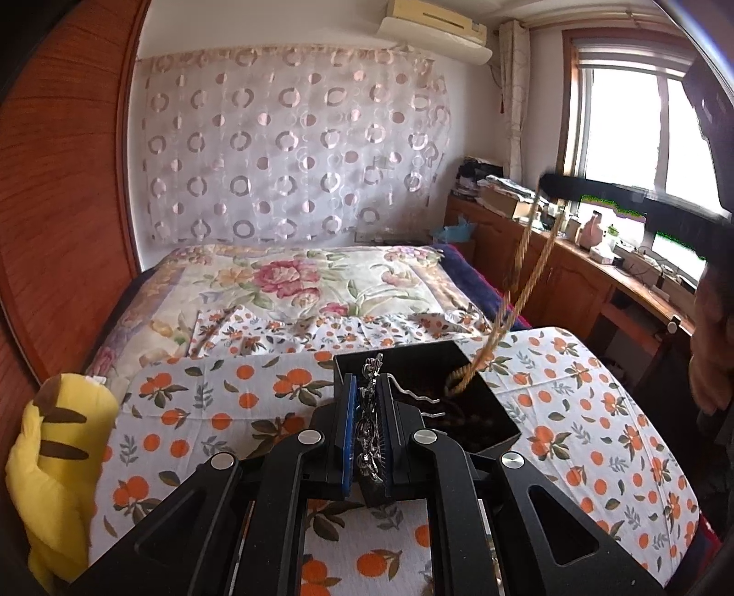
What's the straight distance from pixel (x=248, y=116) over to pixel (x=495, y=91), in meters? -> 1.98 meters
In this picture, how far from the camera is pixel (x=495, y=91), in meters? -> 1.65 meters
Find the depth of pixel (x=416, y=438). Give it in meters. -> 0.08 meters
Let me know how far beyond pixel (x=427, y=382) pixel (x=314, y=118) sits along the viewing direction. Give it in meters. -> 1.28 meters
